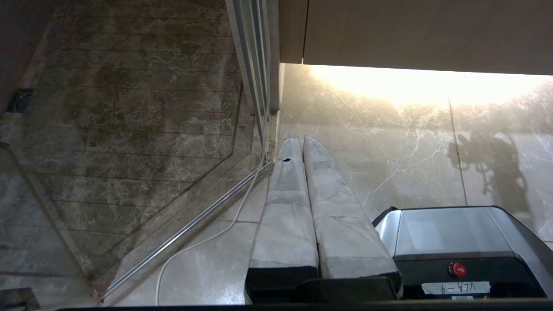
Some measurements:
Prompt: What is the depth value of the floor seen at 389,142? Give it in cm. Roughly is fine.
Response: 79 cm

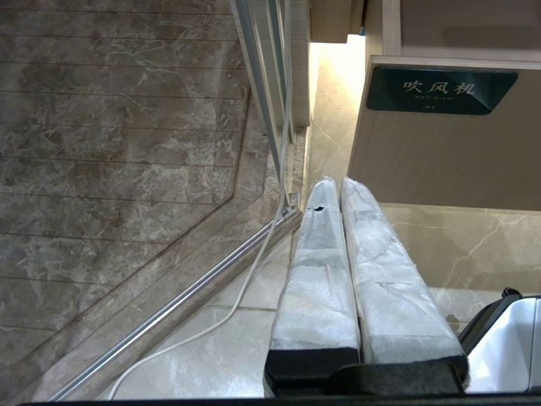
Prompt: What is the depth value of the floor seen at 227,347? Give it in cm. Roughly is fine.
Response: 53 cm

